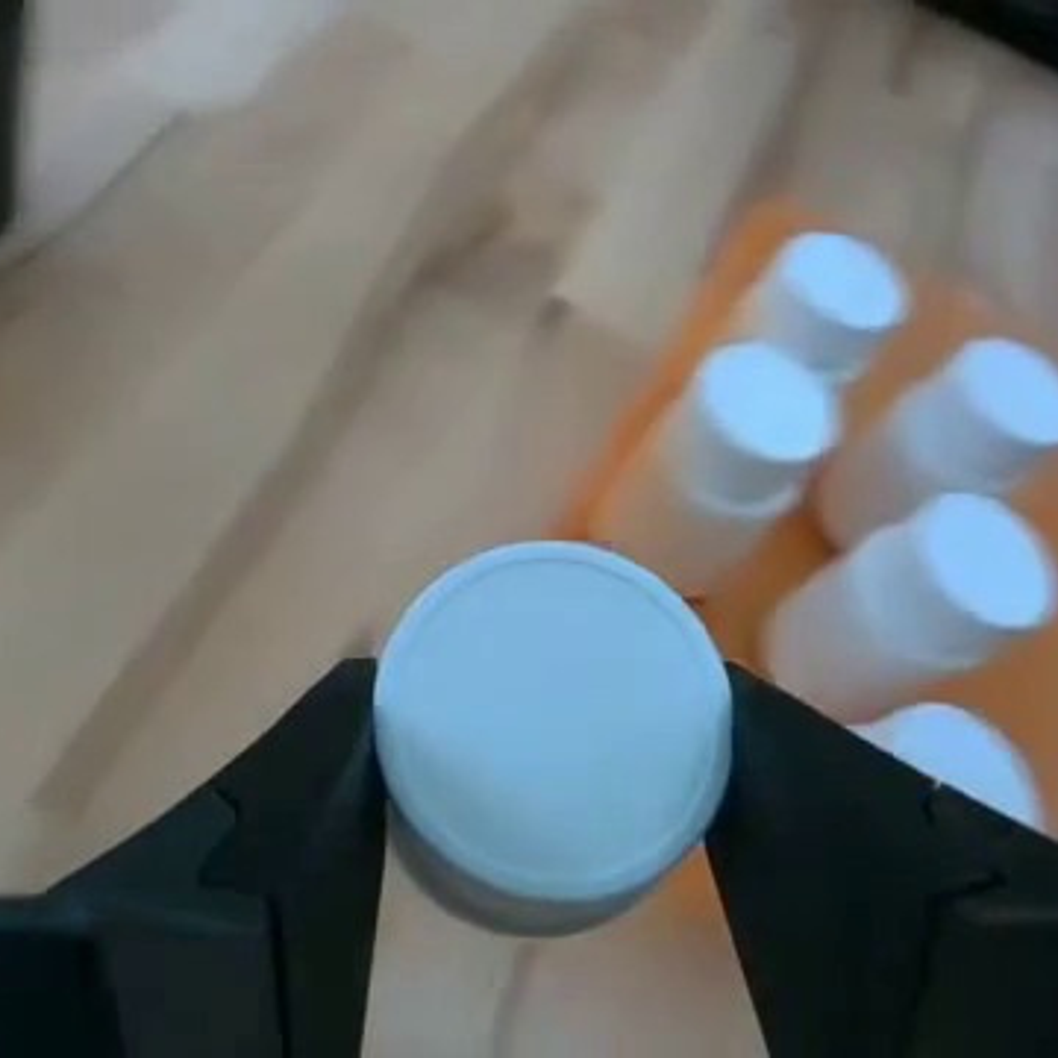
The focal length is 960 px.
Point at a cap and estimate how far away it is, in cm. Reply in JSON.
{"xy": [553, 715], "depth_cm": 10.1}
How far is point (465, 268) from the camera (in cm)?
35.3
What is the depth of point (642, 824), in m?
0.096
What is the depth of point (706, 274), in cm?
37.8
